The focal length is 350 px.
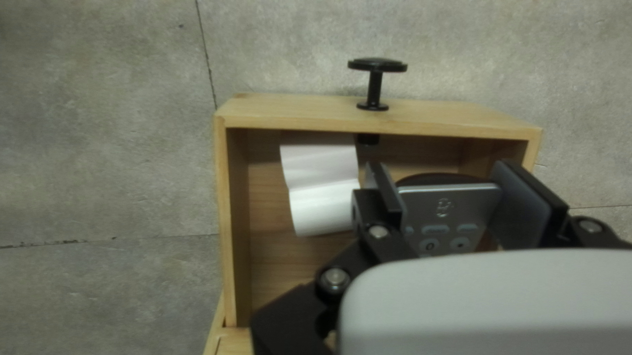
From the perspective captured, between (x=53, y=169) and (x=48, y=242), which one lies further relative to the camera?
(x=48, y=242)

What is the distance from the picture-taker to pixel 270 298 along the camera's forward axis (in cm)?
27.2

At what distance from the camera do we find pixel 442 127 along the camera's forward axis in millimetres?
162

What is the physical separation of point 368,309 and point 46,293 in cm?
34.1

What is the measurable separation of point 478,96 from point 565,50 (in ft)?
0.185

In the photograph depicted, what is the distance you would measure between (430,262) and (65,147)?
0.845ft

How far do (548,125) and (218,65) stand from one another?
22.3 cm

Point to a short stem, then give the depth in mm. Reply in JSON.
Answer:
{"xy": [375, 86], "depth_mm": 176}

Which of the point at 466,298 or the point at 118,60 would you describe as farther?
the point at 118,60

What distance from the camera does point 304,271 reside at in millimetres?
267

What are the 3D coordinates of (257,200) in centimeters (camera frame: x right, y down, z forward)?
(-3.8, 1.4, 24.0)

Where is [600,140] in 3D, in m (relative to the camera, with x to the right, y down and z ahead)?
(0.200, -0.028, 0.247)

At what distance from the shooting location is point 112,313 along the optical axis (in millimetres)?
316

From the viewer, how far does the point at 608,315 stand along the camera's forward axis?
0.068m

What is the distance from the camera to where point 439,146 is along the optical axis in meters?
0.234

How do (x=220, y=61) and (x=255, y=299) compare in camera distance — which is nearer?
(x=220, y=61)

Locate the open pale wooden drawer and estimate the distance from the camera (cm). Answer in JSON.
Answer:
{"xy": [227, 230], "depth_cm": 17.9}

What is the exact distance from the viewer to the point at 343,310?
7.6cm

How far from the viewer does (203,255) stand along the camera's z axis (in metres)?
0.287
